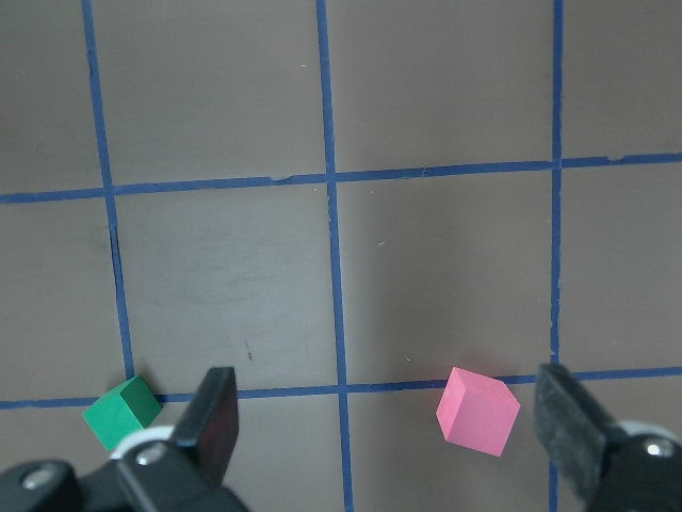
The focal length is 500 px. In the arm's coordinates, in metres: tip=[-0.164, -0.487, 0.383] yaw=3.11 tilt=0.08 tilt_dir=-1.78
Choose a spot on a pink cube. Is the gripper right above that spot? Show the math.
Pink cube: at (476, 411)
Going straight down, the gripper lands at: (363, 245)
Gap right in the image ≈ 0.109 m
Gap up in the image ≈ -0.161 m
Image right, in the arm's axes = (cos(yaw), sin(yaw)) = (cos(3.11), sin(3.11)) = (-1.000, 0.032)
Image up, in the arm's axes = (-sin(yaw), cos(yaw)) = (-0.032, -1.000)
Move = gap right × image right + gap up × image up = 0.109 × (-1.000, 0.032) + (-0.161) × (-0.032, -1.000) = (-0.104, 0.164) m
Target = tip + move = (-0.164, -0.487) + (-0.104, 0.164) = (-0.268, -0.323) m
Distance to move = √((-0.104)² + 0.164²) = 0.194 m
Lined up (within 0.02 m)? 0.194 ≥ 0.02, so no
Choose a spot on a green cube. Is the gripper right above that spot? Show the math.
Green cube: at (126, 410)
Going straight down, the gripper lands at: (363, 245)
Gap right in the image ≈ -0.249 m
Gap up in the image ≈ -0.162 m
Image right, in the arm's axes = (cos(yaw), sin(yaw)) = (cos(3.11), sin(3.11)) = (-1.000, 0.032)
Image up, in the arm's axes = (-sin(yaw), cos(yaw)) = (-0.032, -1.000)
Move = gap right × image right + gap up × image up = -0.249 × (-1.000, 0.032) + (-0.162) × (-0.032, -1.000) = (0.254, 0.154) m
Target = tip + move = (-0.164, -0.487) + (0.254, 0.154) = (0.090, -0.333) m
Distance to move = √(0.254² + 0.154²) = 0.297 m
Lined up (within 0.02 m)? 0.297 ≥ 0.02, so no
